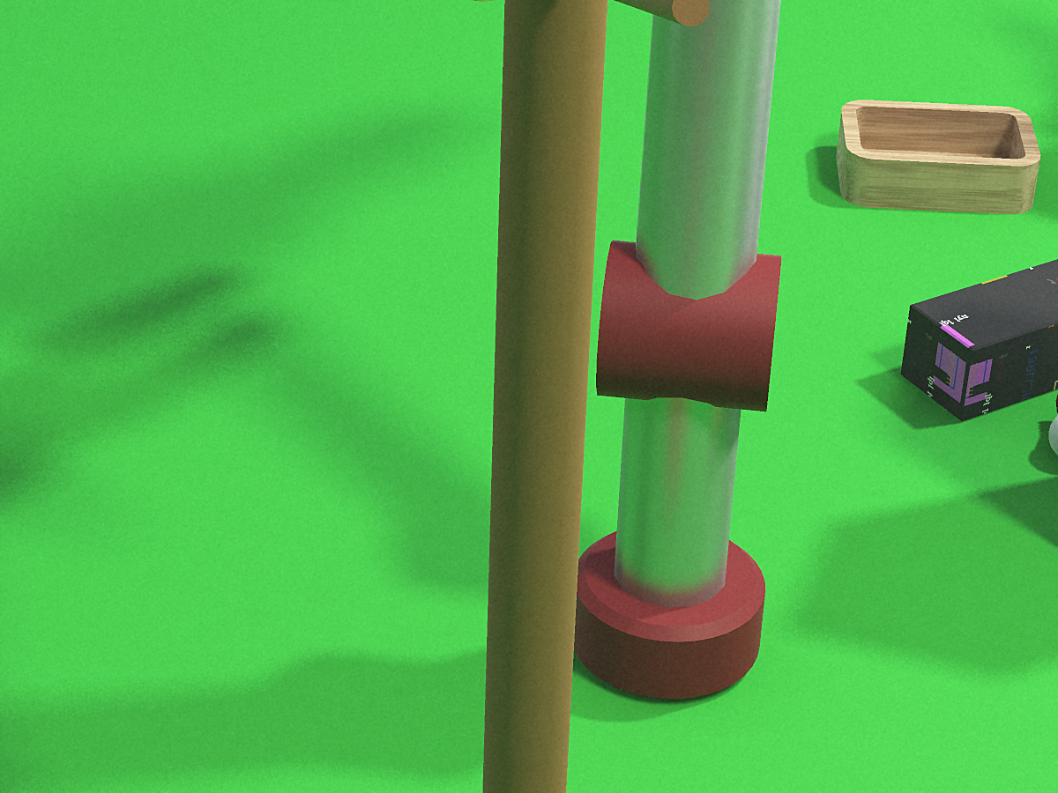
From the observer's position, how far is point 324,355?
44.37 inches

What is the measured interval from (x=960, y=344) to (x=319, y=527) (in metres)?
0.290

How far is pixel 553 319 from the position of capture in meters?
0.608

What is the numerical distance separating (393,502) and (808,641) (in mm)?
185

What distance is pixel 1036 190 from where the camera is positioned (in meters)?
1.279

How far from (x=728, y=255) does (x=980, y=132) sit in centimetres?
48.3

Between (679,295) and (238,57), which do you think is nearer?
(679,295)

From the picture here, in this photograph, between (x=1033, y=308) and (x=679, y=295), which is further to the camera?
(x=1033, y=308)

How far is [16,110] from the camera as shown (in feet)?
4.323

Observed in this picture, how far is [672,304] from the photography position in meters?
0.856

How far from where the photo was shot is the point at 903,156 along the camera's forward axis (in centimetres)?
124.6

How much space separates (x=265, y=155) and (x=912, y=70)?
0.369 meters

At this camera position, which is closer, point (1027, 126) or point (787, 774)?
point (787, 774)

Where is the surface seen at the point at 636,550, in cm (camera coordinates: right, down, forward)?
(3.9, 5.6, 91.8)

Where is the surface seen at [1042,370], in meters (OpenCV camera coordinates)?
(0.228, -0.012, 1.109)

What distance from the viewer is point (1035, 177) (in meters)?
1.252

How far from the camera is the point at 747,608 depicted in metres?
0.928
